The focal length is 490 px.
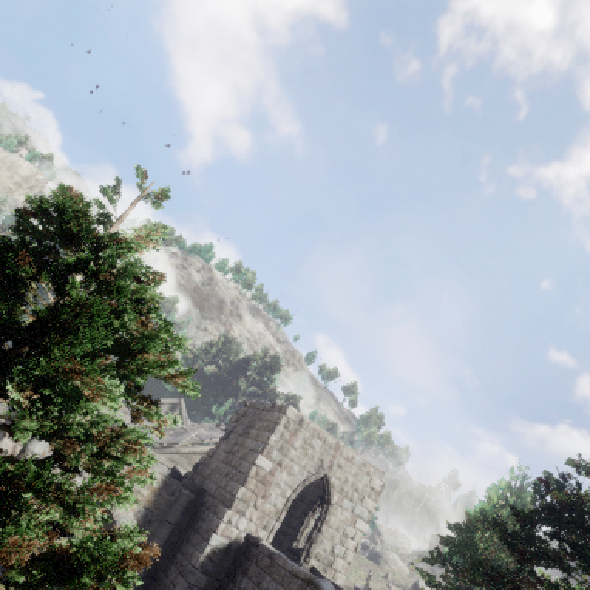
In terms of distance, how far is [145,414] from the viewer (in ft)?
24.7

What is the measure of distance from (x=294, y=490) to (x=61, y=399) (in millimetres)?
15044

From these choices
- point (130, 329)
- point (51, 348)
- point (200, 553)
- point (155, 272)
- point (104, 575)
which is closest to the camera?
point (104, 575)

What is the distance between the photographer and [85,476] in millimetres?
18568

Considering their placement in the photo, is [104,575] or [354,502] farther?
[354,502]

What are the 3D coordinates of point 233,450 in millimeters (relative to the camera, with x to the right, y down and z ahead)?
(-2357, 6449, 21107)

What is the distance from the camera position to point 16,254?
23.7ft

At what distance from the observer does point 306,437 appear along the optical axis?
1997 centimetres

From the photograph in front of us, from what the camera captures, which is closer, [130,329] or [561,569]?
[130,329]

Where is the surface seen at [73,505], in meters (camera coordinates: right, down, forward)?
(-2.24, 2.19, 5.52)

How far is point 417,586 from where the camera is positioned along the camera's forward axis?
5172cm

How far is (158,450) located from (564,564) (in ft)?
70.0

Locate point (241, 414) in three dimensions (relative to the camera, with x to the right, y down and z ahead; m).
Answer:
(-2.21, 5.39, 22.74)

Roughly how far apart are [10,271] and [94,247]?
1.06 m

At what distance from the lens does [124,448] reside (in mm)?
7513

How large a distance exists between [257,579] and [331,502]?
4678 millimetres

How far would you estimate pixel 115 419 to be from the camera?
878 centimetres

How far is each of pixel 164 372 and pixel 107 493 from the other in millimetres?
2155

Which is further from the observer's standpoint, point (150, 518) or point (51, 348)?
point (150, 518)

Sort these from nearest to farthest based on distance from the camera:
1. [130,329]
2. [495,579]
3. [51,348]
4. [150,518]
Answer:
[51,348] → [130,329] → [495,579] → [150,518]

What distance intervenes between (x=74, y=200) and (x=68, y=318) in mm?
1628

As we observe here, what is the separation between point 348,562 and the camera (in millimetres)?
20152

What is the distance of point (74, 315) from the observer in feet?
19.8
